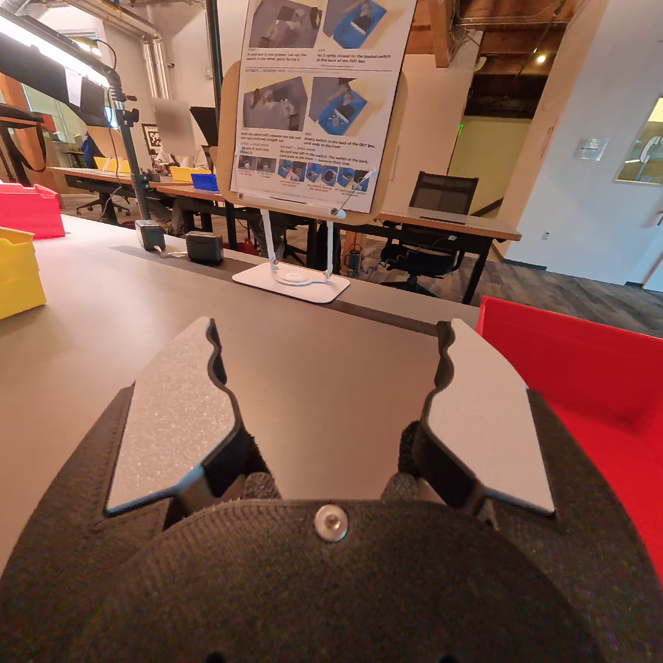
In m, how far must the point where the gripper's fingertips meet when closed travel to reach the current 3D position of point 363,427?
0.176

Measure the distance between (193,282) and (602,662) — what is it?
618mm

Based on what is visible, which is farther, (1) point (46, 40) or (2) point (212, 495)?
(1) point (46, 40)

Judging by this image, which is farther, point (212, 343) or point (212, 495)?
point (212, 343)

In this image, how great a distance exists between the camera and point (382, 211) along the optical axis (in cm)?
170.5

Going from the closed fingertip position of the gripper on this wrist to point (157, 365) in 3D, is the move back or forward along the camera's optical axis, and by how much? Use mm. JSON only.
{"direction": "back", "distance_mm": 53}

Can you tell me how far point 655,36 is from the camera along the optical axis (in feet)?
9.140

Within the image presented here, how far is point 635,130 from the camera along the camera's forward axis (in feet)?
10.175

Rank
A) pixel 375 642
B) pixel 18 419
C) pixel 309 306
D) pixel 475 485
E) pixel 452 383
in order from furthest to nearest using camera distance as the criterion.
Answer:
pixel 309 306 → pixel 18 419 → pixel 452 383 → pixel 475 485 → pixel 375 642

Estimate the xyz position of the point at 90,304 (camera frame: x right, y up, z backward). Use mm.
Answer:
(-379, 43, -437)

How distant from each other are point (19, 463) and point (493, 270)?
4340 millimetres

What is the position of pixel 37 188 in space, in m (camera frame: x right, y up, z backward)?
(-0.821, 0.399, -0.777)

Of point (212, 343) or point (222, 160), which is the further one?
point (222, 160)

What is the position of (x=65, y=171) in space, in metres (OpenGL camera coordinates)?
(-2.165, 1.304, -2.267)

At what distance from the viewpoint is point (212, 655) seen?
37 millimetres

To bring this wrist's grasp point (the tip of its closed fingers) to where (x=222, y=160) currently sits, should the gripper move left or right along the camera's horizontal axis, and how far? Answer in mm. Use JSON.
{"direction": "left", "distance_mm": 212}

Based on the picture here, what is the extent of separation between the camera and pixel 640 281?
3.627m

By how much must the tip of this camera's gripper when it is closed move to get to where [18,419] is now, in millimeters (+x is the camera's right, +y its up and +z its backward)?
(-277, -86, -102)

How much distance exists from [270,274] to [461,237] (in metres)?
1.324

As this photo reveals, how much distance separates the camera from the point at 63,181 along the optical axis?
4.477 metres

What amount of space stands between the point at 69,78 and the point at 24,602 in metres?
0.970

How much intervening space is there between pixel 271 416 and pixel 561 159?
4.823 meters

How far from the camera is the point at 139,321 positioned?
1.337 feet

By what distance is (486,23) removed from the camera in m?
4.228

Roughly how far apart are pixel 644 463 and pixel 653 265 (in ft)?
16.527

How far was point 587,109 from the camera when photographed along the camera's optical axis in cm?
317.9

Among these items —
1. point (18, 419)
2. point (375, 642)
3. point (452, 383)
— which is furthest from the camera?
point (18, 419)
